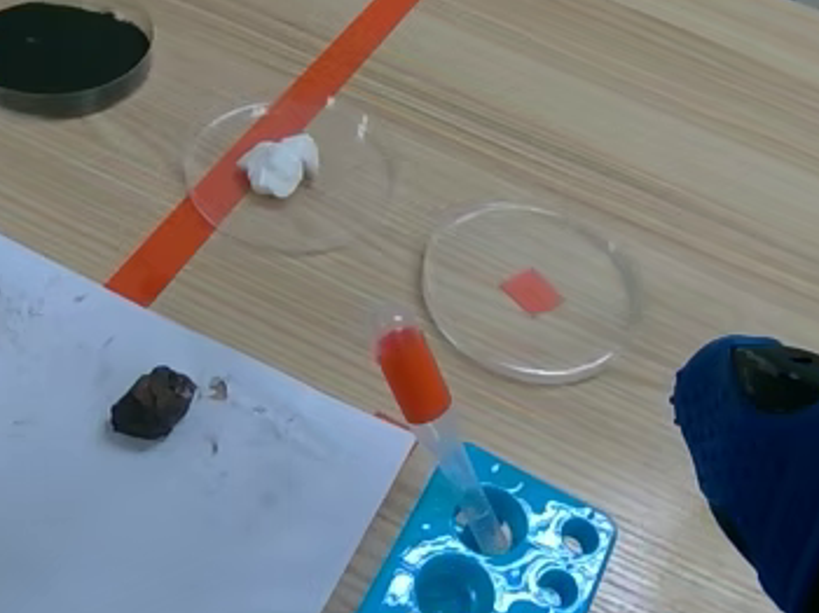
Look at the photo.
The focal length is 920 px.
Does the dark brown mineral chunk at [160, 396] surpass 40 mm in width? True or false?
Answer: false
What would a ruler say the dark brown mineral chunk at [160, 396] is, lengthwise?
Answer: about 27 mm
